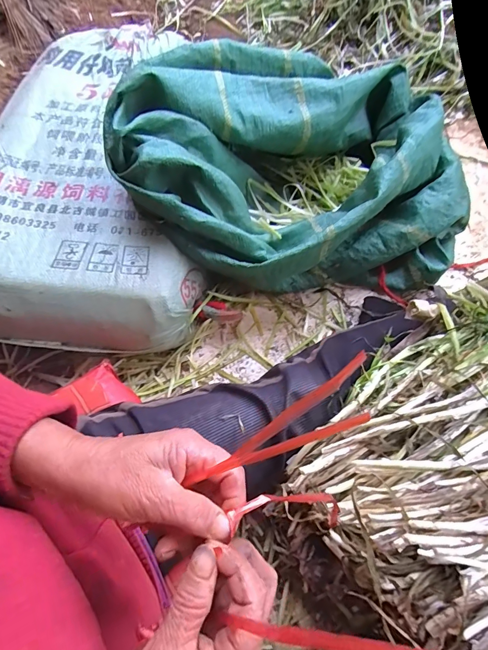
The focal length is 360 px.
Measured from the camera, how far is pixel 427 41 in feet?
3.007

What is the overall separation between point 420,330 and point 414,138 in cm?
30.7

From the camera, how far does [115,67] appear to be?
2.515 feet

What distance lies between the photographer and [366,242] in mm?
625

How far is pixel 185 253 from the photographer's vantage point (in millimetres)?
577

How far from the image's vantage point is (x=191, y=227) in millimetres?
526

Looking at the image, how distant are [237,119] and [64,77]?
0.409 meters

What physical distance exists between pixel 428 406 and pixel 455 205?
1.323 ft

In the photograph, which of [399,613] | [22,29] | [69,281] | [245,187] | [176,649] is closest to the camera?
[176,649]

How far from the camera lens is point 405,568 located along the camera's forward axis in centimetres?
32.3

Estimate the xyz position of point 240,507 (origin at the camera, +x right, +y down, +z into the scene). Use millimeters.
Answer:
(-2, 113, 225)

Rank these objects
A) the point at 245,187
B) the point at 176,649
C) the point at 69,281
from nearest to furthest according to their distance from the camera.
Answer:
the point at 176,649 → the point at 69,281 → the point at 245,187

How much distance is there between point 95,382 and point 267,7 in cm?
125.1

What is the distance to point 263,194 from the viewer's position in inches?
27.88

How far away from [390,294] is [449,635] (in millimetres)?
497

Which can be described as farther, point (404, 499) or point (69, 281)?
point (69, 281)

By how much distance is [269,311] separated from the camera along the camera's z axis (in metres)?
0.674

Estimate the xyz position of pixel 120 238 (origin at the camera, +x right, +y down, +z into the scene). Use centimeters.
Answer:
(-19.1, -13.3, 56.4)

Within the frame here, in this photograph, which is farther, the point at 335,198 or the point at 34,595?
the point at 335,198

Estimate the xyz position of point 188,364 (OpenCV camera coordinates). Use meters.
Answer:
(-0.098, 0.069, 0.638)

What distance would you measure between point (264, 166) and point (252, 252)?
0.291 meters

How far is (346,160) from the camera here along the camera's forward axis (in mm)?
731

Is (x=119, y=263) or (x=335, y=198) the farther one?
(x=335, y=198)
